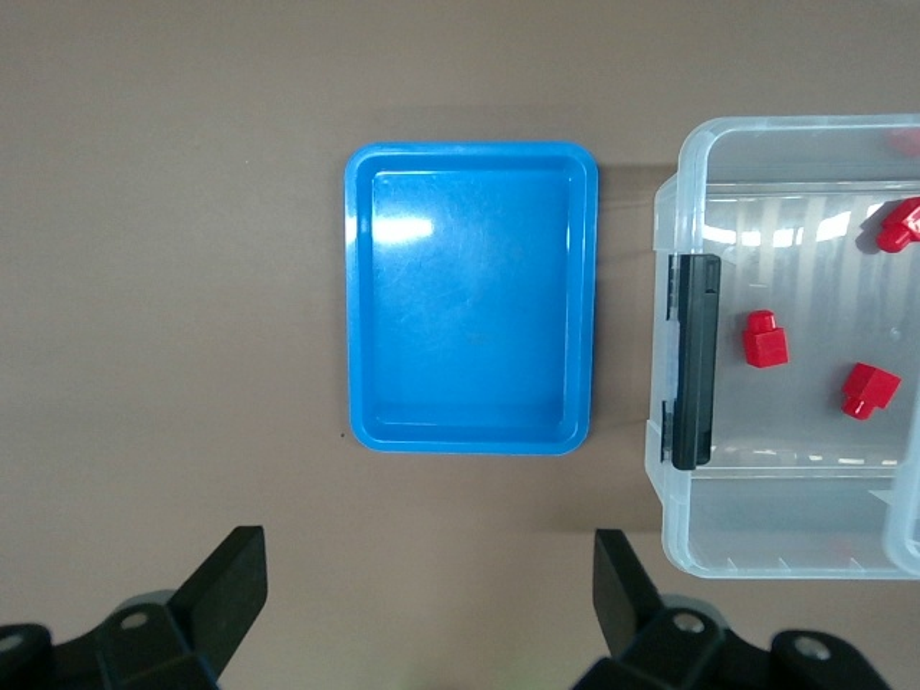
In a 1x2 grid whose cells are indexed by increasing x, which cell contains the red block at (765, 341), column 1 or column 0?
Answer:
Column 1.
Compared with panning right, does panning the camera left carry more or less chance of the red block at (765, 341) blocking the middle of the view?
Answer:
Less.
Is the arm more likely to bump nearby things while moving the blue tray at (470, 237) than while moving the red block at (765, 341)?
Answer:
Yes.
